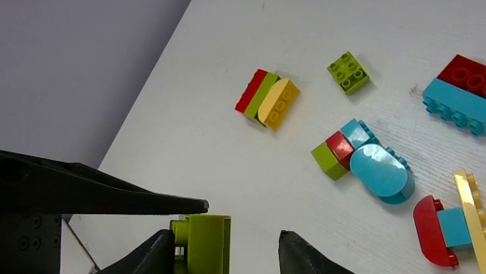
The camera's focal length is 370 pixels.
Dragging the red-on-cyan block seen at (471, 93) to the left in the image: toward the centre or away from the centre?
Toward the centre.

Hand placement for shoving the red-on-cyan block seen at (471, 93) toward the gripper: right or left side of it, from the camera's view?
Right.

